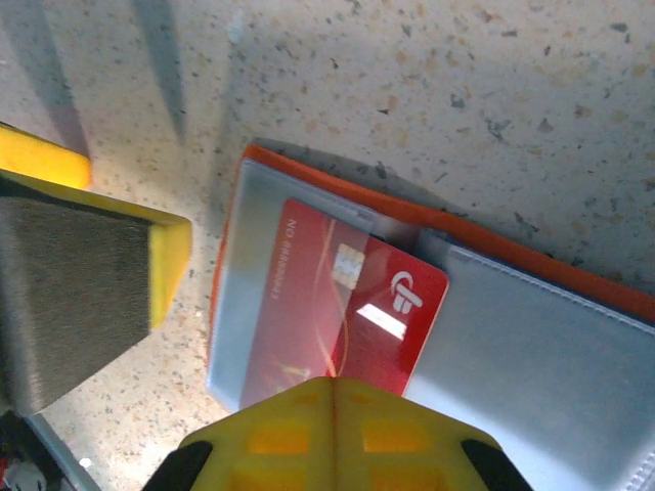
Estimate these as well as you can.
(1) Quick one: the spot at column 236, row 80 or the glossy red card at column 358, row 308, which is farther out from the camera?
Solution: The spot at column 236, row 80.
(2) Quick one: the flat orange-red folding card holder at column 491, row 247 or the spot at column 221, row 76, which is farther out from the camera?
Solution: The spot at column 221, row 76.
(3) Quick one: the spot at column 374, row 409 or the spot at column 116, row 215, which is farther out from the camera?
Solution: The spot at column 116, row 215.
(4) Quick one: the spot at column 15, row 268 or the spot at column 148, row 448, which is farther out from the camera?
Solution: The spot at column 148, row 448.
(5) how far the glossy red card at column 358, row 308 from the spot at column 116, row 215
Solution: 6.9 cm.
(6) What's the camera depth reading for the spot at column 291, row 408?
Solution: 7.5 cm.
